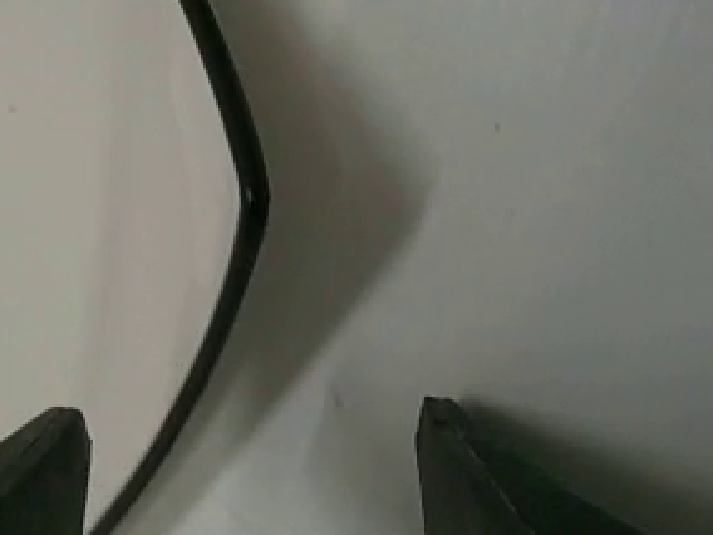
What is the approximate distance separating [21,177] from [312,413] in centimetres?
13.2

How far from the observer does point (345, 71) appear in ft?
0.543

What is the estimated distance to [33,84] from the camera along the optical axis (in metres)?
0.257

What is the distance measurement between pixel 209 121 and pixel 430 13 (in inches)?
2.49

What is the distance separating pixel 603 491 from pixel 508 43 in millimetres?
63

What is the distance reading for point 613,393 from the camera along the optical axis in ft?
0.439

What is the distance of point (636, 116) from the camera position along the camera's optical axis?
126 millimetres

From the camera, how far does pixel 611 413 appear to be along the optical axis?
0.134 m

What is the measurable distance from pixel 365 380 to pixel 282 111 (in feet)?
0.166

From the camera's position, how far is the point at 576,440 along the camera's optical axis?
0.458 ft

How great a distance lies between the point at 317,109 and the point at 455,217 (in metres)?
0.036

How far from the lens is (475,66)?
0.144 meters

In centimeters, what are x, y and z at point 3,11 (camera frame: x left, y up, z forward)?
(9.6, 6.9, 26.5)

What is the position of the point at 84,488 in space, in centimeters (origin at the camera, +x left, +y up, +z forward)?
(4.0, -3.3, 14.4)

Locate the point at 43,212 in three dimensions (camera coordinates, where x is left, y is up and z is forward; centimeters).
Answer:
(8.4, 1.5, 26.3)

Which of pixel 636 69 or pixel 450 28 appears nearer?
pixel 636 69

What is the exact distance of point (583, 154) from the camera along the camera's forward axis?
132mm

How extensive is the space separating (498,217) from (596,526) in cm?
5.9

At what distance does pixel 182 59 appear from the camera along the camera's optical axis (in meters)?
0.202
